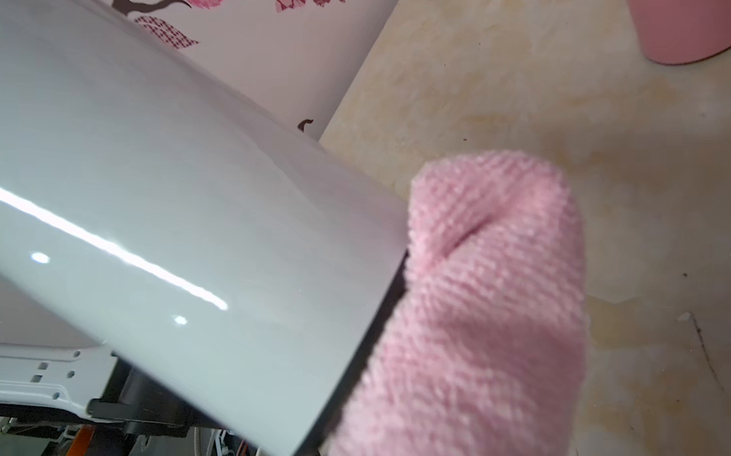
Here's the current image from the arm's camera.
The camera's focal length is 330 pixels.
Depth reading at the spot at <150, 117>? [meters] No need to be exact. Around 0.07 metres.
As seen in the photo, which lies farther from the camera: the spot at <684, 392> or the spot at <468, 113>? The spot at <468, 113>.
Could you work out the distance between the spot at <207, 213> and the spot at <191, 368>? [meters] No need to be exact. Around 0.03 metres.
How far does the spot at <77, 301> lie from the point of view of this shot? [meters] No need to be exact. Around 0.07 metres.
Tell me the distance between the spot at <560, 3> and the spot at <684, 392>. [meters] No need to be exact. Around 0.34 metres.
Please report the distance between the lens and the spot at <560, 3>. [meters] No need to be exact. Around 0.33 metres.
dist the spot at <150, 117> to the spot at <468, 113>? [meters] No need to be exact. Around 0.35 metres.
Depth reading at the spot at <207, 213>? [meters] No need to be exact. Around 0.06 metres.
